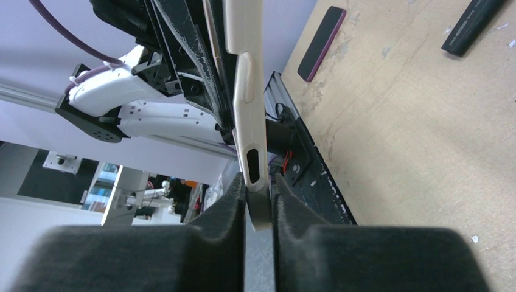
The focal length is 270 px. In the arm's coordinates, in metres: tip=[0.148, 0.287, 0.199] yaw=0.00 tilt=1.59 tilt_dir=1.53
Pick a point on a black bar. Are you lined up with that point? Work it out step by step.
Black bar: pixel (473, 24)
Where the gripper would land, going straight down: (476, 233)
Offset right in the picture ~ 0.097 m
Offset up in the picture ~ 0.158 m
Picture right, in the arm's axes = (cos(yaw), sin(yaw)) = (cos(0.00), sin(0.00)) = (1.000, 0.000)
Picture up, in the arm's axes = (-sin(yaw), cos(yaw)) = (0.000, 1.000)
Move = offset right * picture right + offset up * picture up = 0.097 * (1.000, 0.000) + 0.158 * (0.000, 1.000) = (0.097, 0.158) m
New position = tip + move = (0.148, 0.287) + (0.097, 0.158) = (0.245, 0.445) m
Length of the move = sqrt(0.097**2 + 0.158**2) = 0.185 m
Lined up (within 0.02 m)? 0.185 >= 0.02, so no
